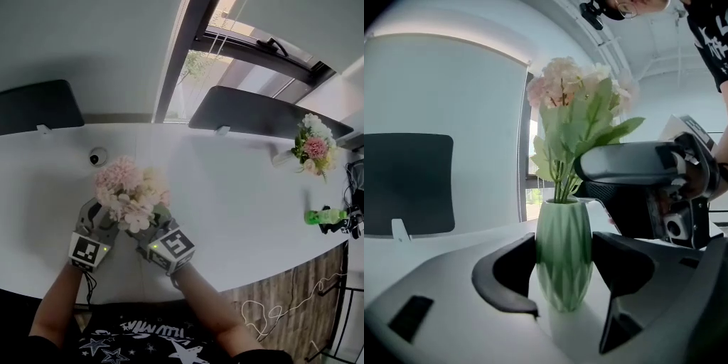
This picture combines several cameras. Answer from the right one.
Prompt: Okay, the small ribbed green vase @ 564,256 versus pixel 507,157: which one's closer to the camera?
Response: the small ribbed green vase @ 564,256

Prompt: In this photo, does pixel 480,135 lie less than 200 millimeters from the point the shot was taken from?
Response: no

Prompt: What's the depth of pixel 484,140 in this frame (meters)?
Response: around 0.418 meters

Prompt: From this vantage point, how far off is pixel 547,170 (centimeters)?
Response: around 9.5 centimeters

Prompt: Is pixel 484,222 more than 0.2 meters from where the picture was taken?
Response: yes

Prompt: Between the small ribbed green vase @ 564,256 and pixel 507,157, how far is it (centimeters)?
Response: around 49.3 centimeters

